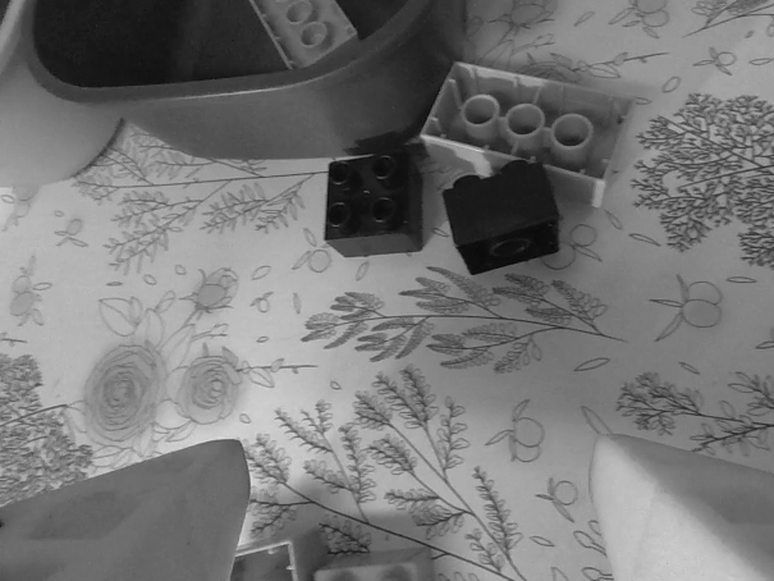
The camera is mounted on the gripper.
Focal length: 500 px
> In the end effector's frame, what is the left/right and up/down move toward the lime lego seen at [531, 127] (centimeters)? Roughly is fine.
right: 4 cm; up: 4 cm
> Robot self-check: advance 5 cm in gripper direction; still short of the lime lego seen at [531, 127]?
yes
